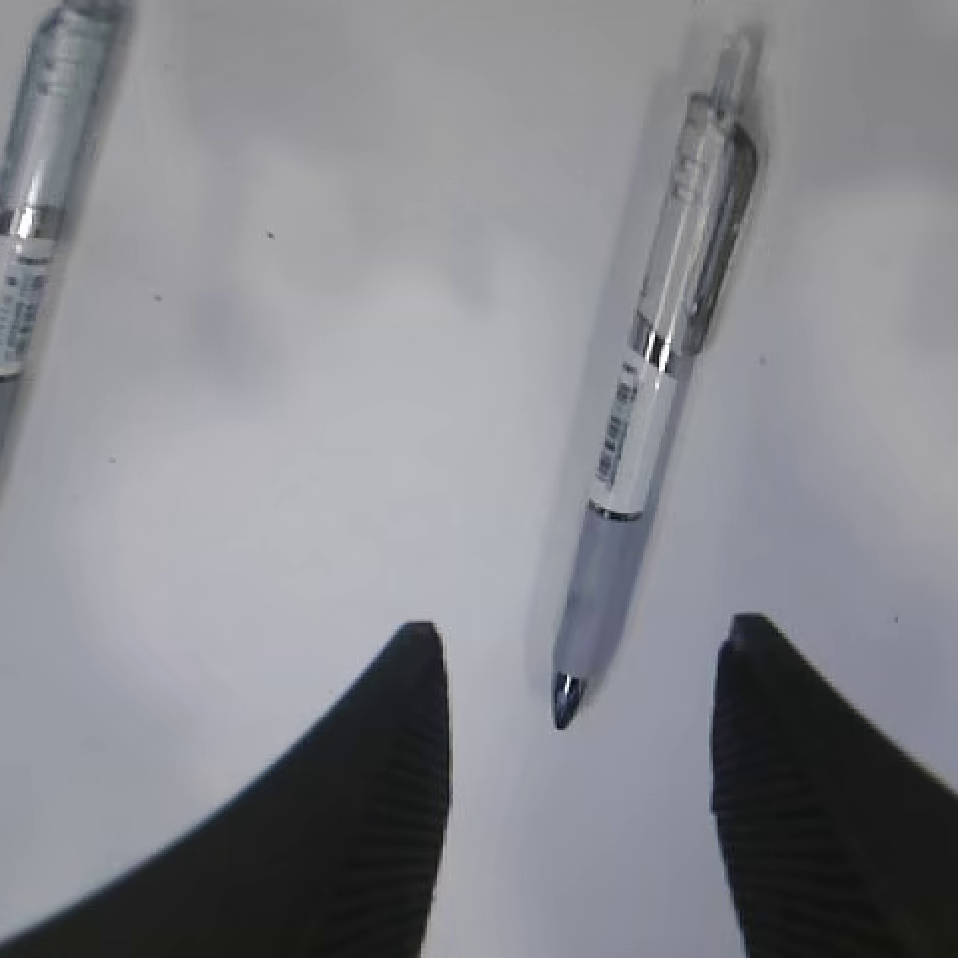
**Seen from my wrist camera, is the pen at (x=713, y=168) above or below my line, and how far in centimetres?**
Up: 4.4 centimetres

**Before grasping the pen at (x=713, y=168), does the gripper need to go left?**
No

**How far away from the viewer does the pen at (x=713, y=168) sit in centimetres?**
Around 18.3 centimetres

